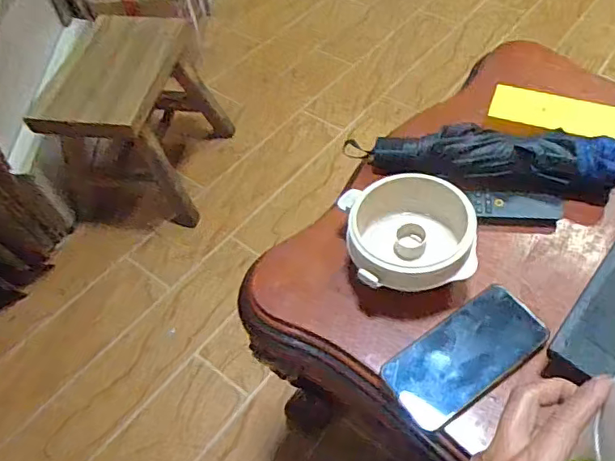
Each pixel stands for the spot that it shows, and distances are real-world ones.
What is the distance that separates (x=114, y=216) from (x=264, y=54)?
0.64m

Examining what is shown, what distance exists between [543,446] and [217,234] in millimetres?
980

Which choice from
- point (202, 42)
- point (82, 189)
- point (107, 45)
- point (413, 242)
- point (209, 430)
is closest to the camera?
point (413, 242)

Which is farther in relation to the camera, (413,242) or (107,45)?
(107,45)

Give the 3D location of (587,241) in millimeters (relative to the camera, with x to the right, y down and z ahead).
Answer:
(307, 12, 542)

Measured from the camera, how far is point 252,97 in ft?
4.59

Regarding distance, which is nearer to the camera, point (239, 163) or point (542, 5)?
point (239, 163)

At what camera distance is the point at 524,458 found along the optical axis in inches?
11.11

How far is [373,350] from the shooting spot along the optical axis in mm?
496

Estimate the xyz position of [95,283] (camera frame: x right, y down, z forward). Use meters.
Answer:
(-0.453, 0.116, 1.160)

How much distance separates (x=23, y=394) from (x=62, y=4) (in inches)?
35.05

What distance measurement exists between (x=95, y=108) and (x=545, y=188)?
0.89 metres

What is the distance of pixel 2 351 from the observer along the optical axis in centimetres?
110.0

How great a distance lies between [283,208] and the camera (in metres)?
1.23

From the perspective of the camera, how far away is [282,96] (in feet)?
4.66

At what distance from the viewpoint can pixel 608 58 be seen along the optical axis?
1.40 metres

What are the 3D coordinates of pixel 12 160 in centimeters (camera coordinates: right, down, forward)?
(-57.6, -13.7, 108.6)

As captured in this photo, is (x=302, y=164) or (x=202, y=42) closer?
(x=302, y=164)

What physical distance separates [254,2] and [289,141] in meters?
0.69

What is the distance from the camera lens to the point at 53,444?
3.199 feet

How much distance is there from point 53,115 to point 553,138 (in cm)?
88.5

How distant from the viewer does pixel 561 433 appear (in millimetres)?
283

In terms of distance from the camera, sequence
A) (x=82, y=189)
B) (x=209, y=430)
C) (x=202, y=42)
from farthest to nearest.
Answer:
(x=202, y=42), (x=82, y=189), (x=209, y=430)
